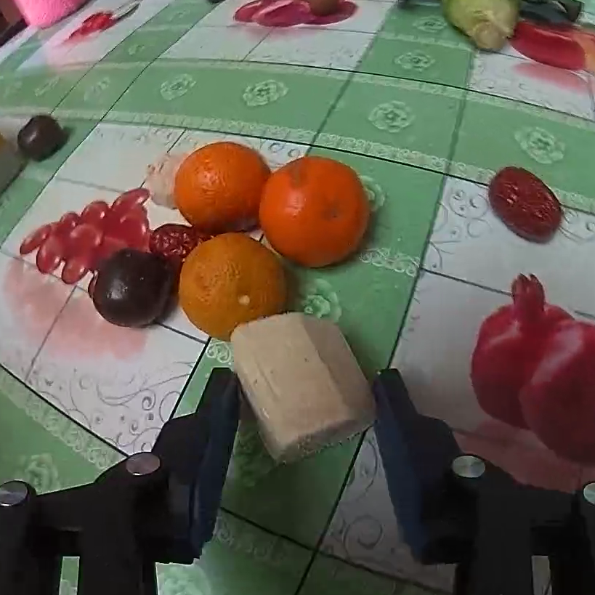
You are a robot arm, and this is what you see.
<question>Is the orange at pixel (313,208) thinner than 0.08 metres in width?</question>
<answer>Yes.</answer>
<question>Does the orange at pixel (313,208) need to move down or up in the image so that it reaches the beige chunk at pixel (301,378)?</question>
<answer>Down.</answer>
